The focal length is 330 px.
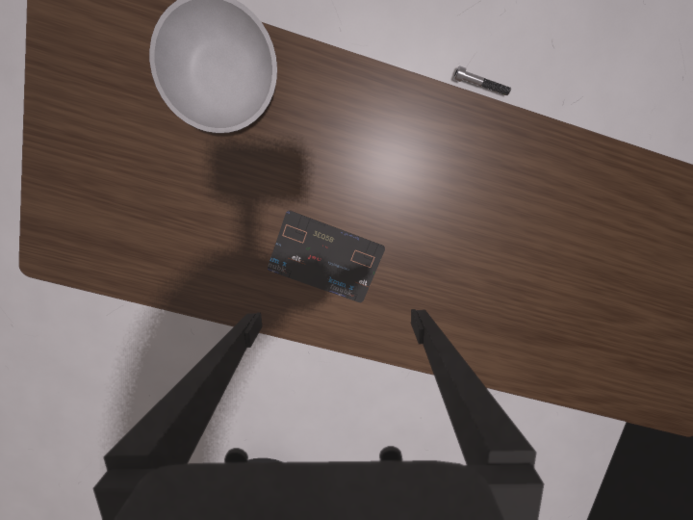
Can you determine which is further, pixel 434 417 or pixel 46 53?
pixel 434 417

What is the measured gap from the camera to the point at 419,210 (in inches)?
10.54

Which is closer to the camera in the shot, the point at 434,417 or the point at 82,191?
the point at 82,191

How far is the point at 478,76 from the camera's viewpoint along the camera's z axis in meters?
0.24

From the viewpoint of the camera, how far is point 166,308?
0.28 m

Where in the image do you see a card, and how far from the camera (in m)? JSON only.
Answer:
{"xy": [325, 256], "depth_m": 0.275}

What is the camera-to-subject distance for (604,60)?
0.24 meters

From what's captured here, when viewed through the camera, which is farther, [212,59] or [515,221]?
[515,221]

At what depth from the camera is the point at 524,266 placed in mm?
282

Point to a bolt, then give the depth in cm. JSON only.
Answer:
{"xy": [480, 81], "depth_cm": 23.7}

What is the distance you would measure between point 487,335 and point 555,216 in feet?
0.38

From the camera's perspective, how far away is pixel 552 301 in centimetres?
29.1

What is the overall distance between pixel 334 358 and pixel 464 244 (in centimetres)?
15.2

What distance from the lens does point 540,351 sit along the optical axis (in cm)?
30.4

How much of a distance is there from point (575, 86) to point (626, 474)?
0.62m

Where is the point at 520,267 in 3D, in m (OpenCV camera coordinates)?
(0.148, 0.006, 0.282)

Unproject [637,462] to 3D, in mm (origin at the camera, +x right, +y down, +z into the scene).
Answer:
(451, 314, 514)

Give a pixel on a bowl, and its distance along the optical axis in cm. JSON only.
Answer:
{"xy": [213, 64], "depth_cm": 23.3}

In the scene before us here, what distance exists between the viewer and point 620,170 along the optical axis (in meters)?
0.26

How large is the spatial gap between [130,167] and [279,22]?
0.502ft
